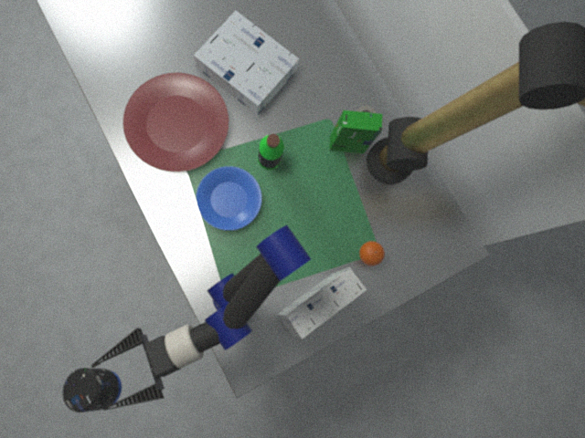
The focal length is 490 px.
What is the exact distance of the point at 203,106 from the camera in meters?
1.243

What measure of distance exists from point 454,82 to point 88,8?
0.992 metres

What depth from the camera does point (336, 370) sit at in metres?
2.027

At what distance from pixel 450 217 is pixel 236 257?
55.2 centimetres

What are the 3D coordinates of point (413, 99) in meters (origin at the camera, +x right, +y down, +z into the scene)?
(0.373, -0.370, 1.538)

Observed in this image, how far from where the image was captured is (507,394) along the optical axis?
2.087 metres

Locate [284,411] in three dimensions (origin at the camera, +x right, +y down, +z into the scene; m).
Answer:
(-0.033, 0.782, 1.974)

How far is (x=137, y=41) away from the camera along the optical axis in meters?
1.263

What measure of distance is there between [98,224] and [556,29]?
1.794 metres

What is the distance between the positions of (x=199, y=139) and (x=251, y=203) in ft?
0.700

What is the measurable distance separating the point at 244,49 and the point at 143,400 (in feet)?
2.789

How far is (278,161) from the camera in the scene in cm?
118.4

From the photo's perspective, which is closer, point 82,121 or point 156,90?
point 156,90

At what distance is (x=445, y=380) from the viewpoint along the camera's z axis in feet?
6.789

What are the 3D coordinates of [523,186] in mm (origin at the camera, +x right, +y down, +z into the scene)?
(580, -82, 1270)

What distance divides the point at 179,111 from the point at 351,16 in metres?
0.743

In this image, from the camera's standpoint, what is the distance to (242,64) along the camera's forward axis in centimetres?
121.6

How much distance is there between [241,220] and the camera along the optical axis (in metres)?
1.192

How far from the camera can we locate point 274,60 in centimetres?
122.7
